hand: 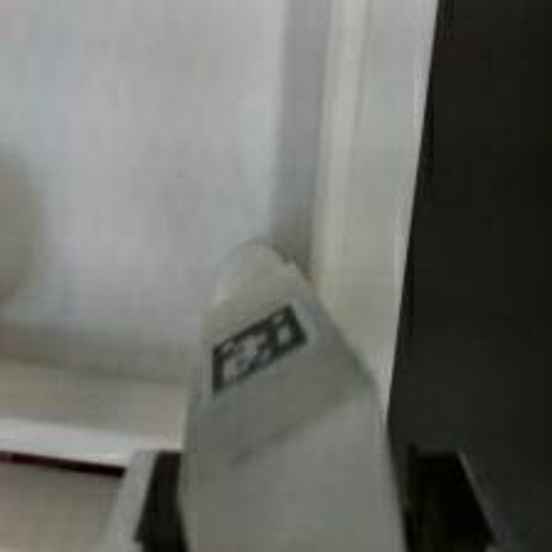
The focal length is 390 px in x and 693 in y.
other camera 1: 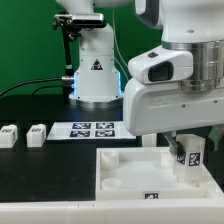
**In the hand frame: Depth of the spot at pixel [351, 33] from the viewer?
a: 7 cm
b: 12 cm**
b

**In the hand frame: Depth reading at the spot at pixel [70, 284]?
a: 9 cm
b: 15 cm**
b

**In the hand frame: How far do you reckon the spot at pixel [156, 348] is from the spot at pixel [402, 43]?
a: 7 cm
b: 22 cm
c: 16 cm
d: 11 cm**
d

